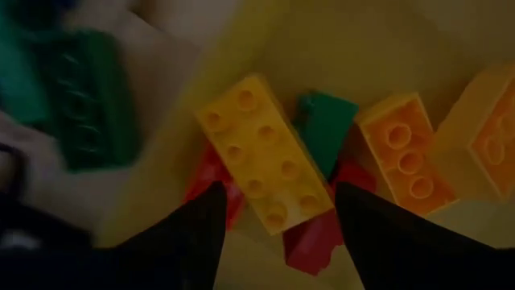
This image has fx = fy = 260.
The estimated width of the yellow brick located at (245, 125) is 31 millimetres.
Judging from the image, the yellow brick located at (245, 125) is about 62 millimetres long.
